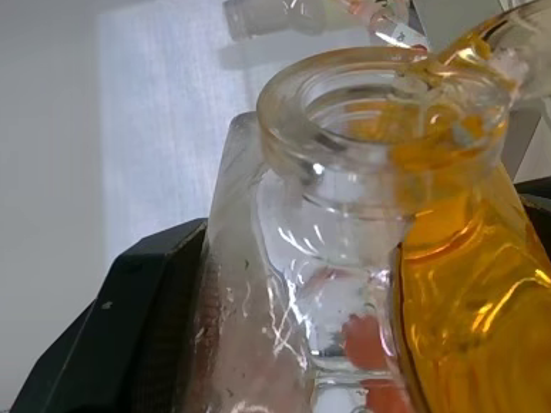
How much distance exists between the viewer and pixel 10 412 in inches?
2.51

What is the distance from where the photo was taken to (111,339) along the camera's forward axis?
6.6 cm

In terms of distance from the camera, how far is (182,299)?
79 millimetres

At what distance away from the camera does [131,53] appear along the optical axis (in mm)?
864

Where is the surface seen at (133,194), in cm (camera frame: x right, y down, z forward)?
(-19.3, -1.7, 78.1)

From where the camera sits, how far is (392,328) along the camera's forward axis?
0.072 metres

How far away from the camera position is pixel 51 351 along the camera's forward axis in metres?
0.067

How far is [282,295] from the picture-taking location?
0.257ft

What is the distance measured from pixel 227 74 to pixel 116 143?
7.59 inches

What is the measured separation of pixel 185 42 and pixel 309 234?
857 millimetres

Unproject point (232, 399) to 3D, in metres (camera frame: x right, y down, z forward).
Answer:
(-0.005, 0.024, 0.072)

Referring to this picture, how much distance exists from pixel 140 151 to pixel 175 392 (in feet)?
2.512

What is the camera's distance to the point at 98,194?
77.9 cm

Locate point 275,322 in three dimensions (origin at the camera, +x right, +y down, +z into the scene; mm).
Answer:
(0, 15, 77)

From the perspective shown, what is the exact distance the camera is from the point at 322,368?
72mm
